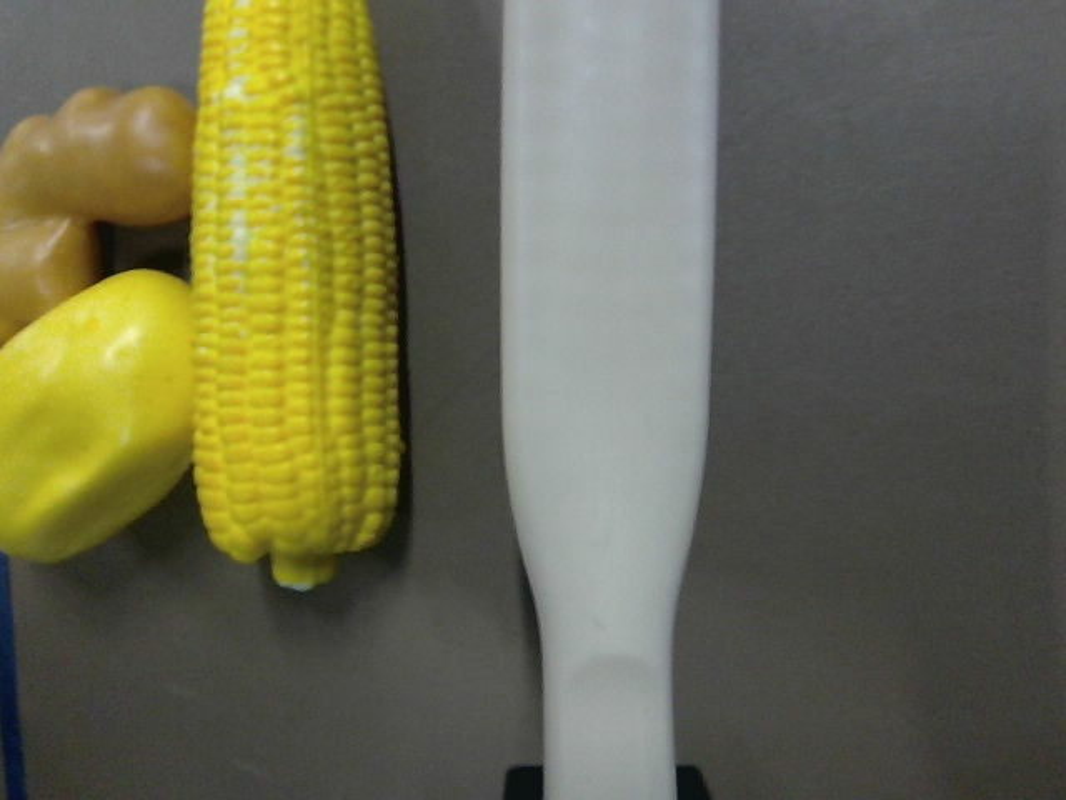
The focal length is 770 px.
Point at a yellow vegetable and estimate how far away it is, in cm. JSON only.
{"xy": [97, 374], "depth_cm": 18.8}
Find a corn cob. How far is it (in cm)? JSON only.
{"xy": [297, 445], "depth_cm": 18.2}
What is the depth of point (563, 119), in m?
0.110
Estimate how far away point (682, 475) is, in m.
0.116
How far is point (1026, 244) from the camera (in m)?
0.180
